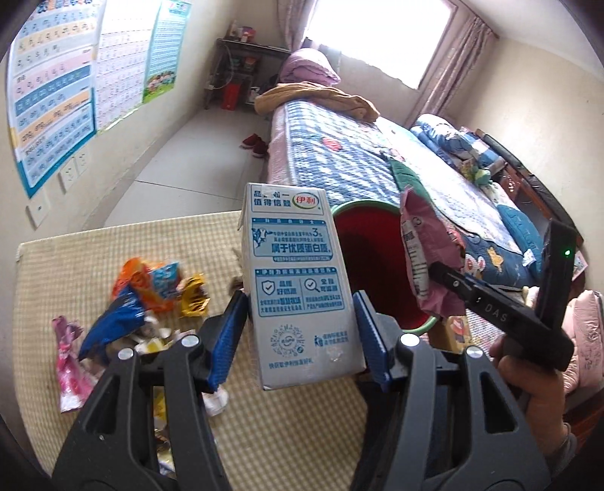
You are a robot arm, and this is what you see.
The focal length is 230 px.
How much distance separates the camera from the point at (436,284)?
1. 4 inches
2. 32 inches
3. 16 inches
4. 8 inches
4
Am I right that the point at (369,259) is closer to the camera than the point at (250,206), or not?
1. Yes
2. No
2
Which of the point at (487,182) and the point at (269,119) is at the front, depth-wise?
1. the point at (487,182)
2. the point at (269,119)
1
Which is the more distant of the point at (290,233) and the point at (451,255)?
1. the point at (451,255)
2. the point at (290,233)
1
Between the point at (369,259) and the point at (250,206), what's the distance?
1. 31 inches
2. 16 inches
2
